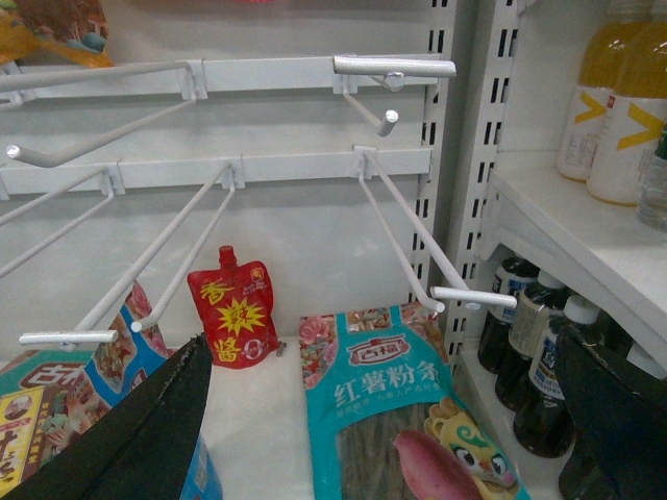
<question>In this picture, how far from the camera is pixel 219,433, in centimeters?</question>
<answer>47.4 centimeters or so.</answer>
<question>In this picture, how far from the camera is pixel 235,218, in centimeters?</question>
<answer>51.5 centimeters or so.</answer>
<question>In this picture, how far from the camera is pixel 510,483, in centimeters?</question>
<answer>38.7 centimeters or so.</answer>
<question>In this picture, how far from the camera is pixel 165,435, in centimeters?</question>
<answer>7.7 centimeters or so.</answer>
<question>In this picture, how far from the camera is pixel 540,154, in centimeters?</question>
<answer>51.8 centimeters or so.</answer>
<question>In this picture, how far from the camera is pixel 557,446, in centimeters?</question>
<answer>48.8 centimeters or so.</answer>
